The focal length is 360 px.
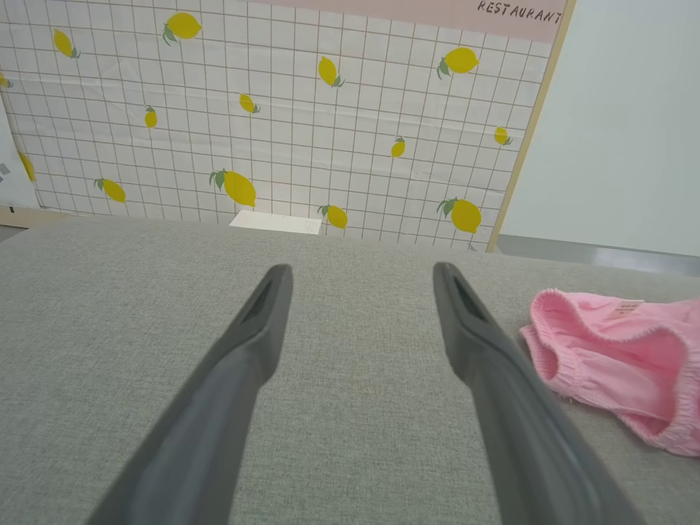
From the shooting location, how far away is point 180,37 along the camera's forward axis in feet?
2.358

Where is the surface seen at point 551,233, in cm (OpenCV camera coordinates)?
(62.9, -9.2, 109.7)

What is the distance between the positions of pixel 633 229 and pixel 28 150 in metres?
1.740

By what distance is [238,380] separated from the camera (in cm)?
7.4

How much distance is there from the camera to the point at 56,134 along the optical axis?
843 millimetres

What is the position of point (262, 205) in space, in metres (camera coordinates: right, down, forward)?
(-0.231, -0.152, 0.929)

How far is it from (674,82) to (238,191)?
3.777 feet

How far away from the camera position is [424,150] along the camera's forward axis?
0.830 meters

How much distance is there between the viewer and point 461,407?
23.0cm

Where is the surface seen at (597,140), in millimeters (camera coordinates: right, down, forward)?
(673, -333, 935)

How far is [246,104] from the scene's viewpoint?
790 mm

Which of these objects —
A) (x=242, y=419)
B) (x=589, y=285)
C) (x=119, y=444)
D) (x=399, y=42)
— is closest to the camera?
(x=242, y=419)

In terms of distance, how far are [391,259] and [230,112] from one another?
623mm

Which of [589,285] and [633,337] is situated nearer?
[633,337]

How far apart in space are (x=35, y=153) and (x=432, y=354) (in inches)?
44.32

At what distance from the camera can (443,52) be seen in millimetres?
721

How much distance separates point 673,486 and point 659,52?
105.5 cm

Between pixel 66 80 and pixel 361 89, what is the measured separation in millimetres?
681

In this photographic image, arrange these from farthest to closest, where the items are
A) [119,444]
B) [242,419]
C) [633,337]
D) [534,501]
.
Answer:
[633,337] → [119,444] → [242,419] → [534,501]

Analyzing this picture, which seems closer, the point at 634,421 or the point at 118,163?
the point at 634,421

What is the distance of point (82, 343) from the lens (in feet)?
0.807

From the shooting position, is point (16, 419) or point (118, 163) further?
point (118, 163)

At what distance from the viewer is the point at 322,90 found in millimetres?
768
